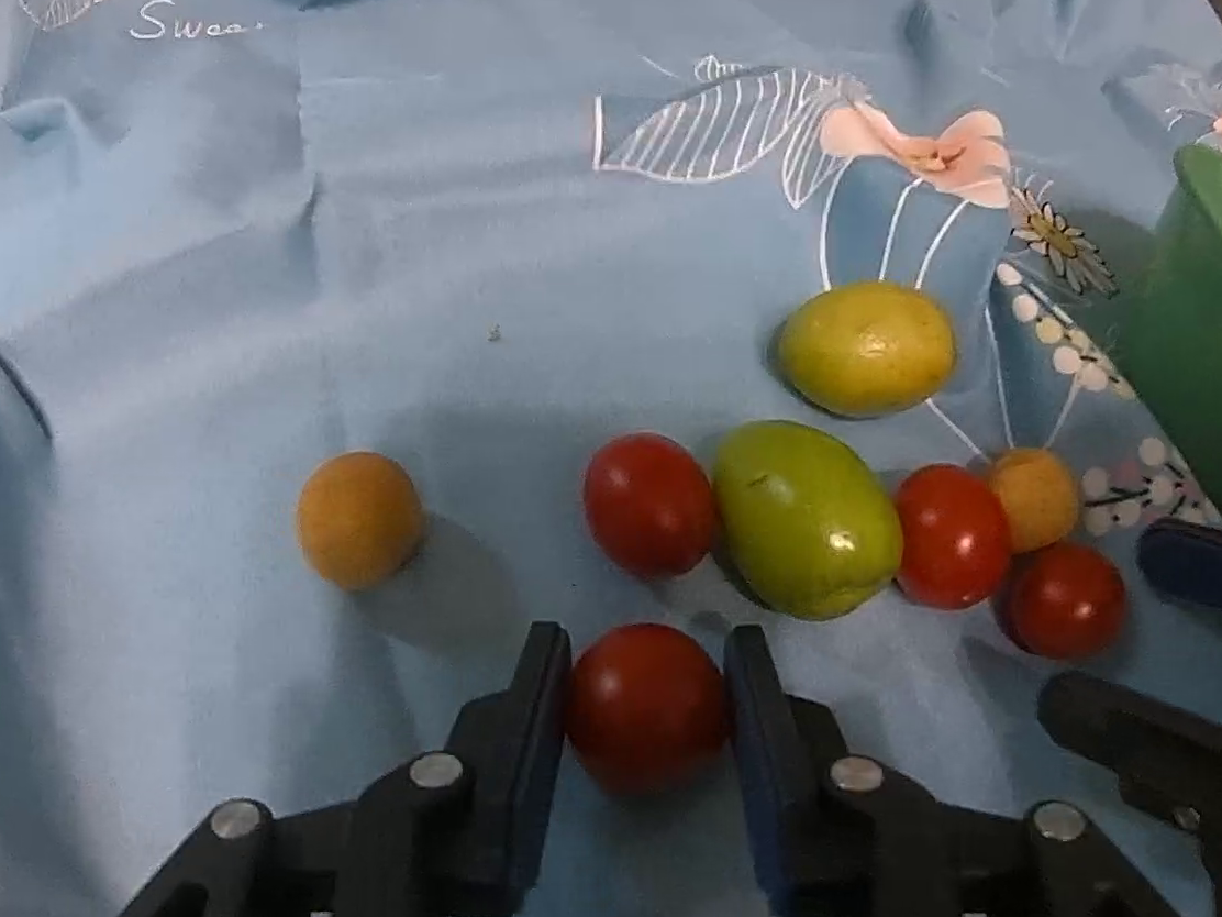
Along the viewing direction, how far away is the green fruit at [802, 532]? Relative to the camera, the green fruit at [802, 532] sits at a depth of 12.2cm.
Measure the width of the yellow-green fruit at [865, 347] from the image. From the image, the width of the yellow-green fruit at [865, 347] is estimated at 3.3cm.
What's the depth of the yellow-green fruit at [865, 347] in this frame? The range from the camera to the yellow-green fruit at [865, 347] is 15.0cm.
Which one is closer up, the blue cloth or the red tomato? Of the blue cloth and the red tomato, the shallower in depth is the red tomato.
